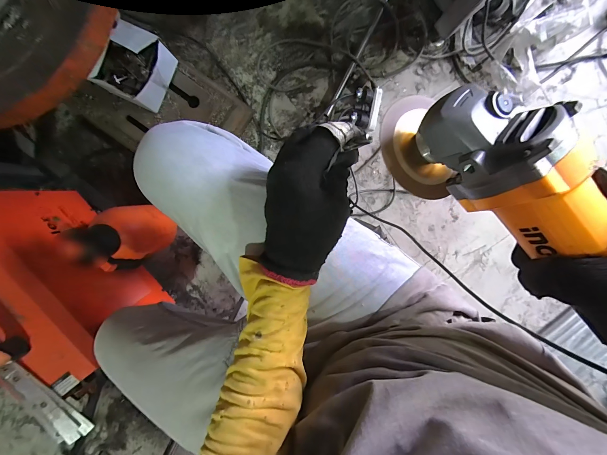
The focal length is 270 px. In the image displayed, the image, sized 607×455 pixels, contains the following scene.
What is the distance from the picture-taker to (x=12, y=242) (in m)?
0.54

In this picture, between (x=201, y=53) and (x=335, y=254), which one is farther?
(x=201, y=53)

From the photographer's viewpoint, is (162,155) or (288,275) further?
(162,155)

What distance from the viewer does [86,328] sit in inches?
21.84

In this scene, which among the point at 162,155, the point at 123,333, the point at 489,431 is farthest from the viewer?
the point at 123,333

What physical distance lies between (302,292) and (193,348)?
227mm

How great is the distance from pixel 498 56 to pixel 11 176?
138.6cm

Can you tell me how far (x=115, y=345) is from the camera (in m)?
0.45

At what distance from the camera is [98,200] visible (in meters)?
0.85

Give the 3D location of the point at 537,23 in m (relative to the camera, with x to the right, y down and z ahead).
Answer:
(0.618, -0.538, 0.722)

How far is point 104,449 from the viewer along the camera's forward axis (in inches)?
38.12

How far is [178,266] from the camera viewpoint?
0.86 m

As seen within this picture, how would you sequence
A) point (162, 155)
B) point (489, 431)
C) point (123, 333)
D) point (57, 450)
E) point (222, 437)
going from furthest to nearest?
point (57, 450) → point (123, 333) → point (162, 155) → point (222, 437) → point (489, 431)

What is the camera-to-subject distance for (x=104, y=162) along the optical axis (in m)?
0.83

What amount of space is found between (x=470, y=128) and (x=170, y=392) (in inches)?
18.41

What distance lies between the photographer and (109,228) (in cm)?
60.0

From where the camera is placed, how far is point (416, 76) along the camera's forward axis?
0.80m

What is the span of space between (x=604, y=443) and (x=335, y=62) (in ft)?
2.84

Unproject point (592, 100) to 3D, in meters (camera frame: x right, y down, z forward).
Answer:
(0.898, -0.394, 0.848)

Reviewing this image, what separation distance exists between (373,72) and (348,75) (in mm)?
84

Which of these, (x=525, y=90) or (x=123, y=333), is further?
(x=525, y=90)

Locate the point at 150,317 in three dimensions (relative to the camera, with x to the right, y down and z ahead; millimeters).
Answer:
(-261, 154, 467)

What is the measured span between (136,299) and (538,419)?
0.79 metres
